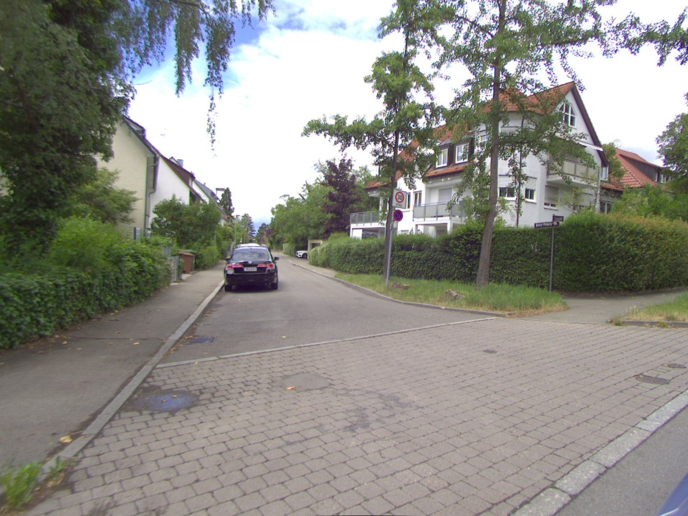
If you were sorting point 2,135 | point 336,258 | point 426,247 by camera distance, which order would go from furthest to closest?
point 336,258
point 426,247
point 2,135

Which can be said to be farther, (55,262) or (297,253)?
(297,253)

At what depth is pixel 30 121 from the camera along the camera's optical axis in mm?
6433

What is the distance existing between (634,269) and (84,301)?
15.9 metres

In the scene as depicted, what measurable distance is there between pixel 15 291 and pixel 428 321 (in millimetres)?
6674

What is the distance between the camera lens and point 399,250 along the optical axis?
67.8 ft

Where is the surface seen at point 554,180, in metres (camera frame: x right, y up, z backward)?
(13.21, 4.68, -26.09)

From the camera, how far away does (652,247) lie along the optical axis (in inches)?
571

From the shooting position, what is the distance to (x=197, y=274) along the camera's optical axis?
1985 cm

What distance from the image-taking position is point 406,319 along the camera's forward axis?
9.03 metres

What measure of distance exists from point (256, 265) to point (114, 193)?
10924 millimetres

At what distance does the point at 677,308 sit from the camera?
361 inches

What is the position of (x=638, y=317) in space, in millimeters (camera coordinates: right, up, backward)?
(6265, -1225, -8786)

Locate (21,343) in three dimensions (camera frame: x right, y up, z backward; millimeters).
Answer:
(-4197, -1067, -5809)

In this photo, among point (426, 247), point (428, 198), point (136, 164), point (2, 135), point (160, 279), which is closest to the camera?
point (2, 135)

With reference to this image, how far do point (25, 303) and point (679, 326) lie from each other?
11.4 meters

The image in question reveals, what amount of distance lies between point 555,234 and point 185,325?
495 inches

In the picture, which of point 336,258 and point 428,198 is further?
point 428,198

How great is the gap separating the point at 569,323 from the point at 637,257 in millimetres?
7728

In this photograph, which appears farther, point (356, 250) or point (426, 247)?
point (356, 250)

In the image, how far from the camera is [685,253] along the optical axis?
636 inches

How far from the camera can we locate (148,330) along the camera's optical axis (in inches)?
295

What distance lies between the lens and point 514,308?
9.96 metres
